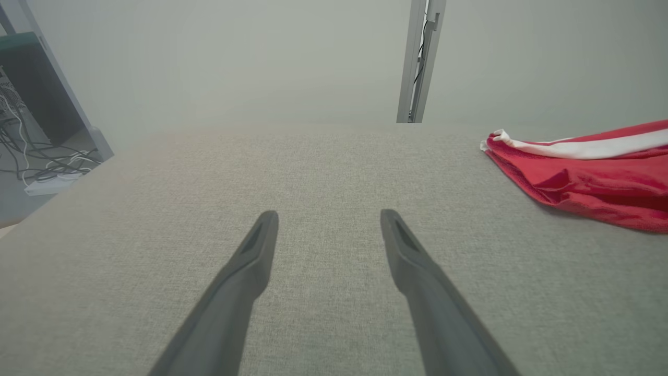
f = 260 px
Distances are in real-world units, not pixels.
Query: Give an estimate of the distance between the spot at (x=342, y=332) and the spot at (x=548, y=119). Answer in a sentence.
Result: Measured point to point, the spot at (x=342, y=332) and the spot at (x=548, y=119) are 80.5cm apart.
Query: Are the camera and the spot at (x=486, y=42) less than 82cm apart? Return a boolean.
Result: true
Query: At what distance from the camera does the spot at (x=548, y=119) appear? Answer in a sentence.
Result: Along the camera's viewing axis, the spot at (x=548, y=119) is 65.7cm out.
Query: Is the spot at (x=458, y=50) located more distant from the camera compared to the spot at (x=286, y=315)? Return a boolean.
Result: true
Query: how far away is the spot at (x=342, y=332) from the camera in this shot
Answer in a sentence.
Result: The spot at (x=342, y=332) has a depth from the camera of 15.2cm.
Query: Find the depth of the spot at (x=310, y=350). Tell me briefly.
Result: The spot at (x=310, y=350) lies at roughly 14.5cm from the camera.
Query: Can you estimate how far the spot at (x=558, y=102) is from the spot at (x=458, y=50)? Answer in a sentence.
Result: Measured point to point, the spot at (x=458, y=50) and the spot at (x=558, y=102) are 29.9cm apart.
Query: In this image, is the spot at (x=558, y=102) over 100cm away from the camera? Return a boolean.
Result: false
